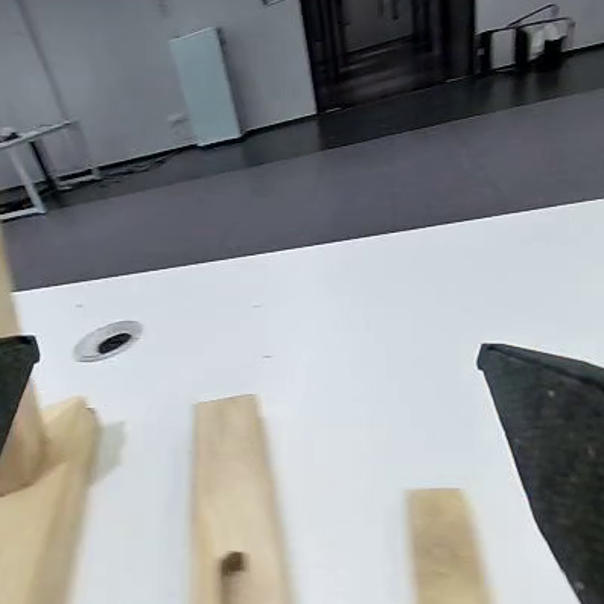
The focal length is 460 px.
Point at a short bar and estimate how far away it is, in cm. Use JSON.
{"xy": [457, 571], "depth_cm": 15.8}
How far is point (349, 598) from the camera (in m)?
0.166
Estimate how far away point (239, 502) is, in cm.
19.5
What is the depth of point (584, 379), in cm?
6.7
